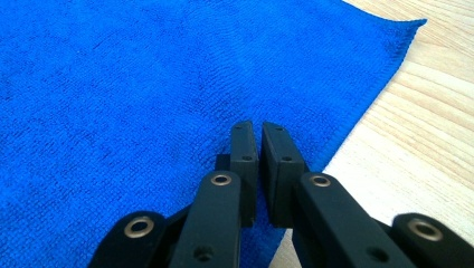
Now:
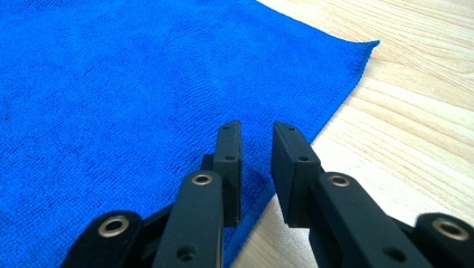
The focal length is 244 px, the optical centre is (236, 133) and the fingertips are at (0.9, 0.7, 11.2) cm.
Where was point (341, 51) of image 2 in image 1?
[379, 31]
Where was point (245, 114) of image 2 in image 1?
[275, 99]
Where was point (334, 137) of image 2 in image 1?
[375, 127]
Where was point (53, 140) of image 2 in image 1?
[62, 123]
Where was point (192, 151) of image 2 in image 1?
[221, 140]
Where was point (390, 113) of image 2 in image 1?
[435, 101]
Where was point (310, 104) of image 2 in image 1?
[346, 90]
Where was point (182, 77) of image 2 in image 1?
[206, 54]
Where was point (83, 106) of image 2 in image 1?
[93, 85]
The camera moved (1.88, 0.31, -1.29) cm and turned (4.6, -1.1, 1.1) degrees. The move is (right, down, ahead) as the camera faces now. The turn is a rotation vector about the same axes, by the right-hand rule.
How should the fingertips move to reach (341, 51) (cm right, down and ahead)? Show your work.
Same point in image 1: (379, 31)
Lens distortion: small
Corrected for the turn = (379, 31) rotated by (-4.6, 1.1, -1.1) degrees = (379, 50)
Shift in x = 379 - 341 = 38 px
Pixels from centre = 379 - 236 = 143 px
Depth = (focal length × move right - pixels from centre × move ahead) / shift = (244 × 1.88 - 143 × (-1.29)) / 38 = (458.72 - (-184.47)) / 38 = 643.19 / 38 = 16.9 cm
Right of the camera = (x - centre x) × depth / focal length = (341 - 236) × 16.9 / 244 = 7.3 cm
Down from the camera = (y - centre y) × depth / focal length = (51 - 133) × 16.9 / 244 = -5.7 cm
From the fingertips = (right, down, depth) - fingertips = (7.3, -5.7, 16.9) - (0.9, 0.7, 11.2) = (6.4, -6.4, 5.7) cm
Between the fingers? no
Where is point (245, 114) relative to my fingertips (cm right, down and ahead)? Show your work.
Same point in image 1: (275, 99)
Lens distortion: small
Corrected for the turn = (275, 99) rotated by (-4.6, 1.1, -1.1) degrees = (279, 118)
Shift in x = 279 - 245 = 34 px
Pixels from centre = 279 - 236 = 43 px
Depth = (focal length × move right - pixels from centre × move ahead) / shift = (244 × 1.88 - 43 × (-1.29)) / 34 = (458.72 - (-55.47)) / 34 = 514.19 / 34 = 15.1 cm
Right of the camera = (x - centre x) × depth / focal length = (245 - 236) × 15.1 / 244 = 0.6 cm
Down from the camera = (y - centre y) × depth / focal length = (114 - 133) × 15.1 / 244 = -1.2 cm
From the fingertips = (right, down, depth) - fingertips = (0.6, -1.2, 15.1) - (0.9, 0.7, 11.2) = (-0.3, -1.9, 3.9) cm
Between the fingers? no
